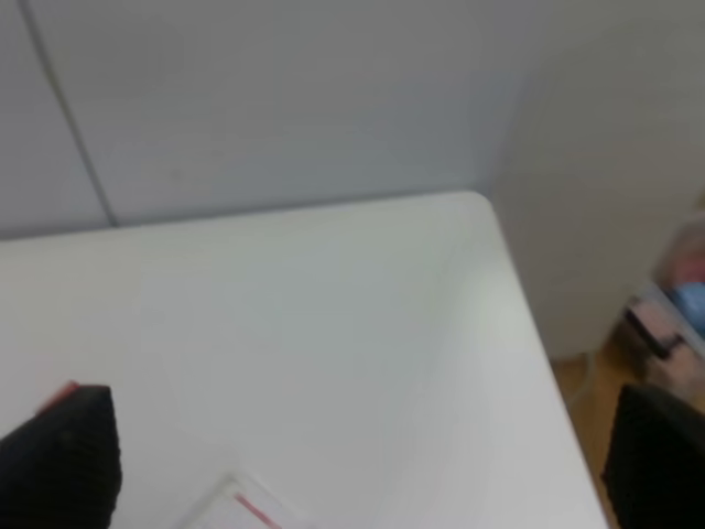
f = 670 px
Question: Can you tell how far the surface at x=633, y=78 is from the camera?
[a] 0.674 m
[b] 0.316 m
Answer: a

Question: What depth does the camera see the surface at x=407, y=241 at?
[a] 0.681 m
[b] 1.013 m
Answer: a

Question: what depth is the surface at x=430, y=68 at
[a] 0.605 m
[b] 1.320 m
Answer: a

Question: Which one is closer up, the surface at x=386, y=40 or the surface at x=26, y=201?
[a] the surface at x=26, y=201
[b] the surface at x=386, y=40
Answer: b

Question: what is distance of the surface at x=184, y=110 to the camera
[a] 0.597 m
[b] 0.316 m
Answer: a

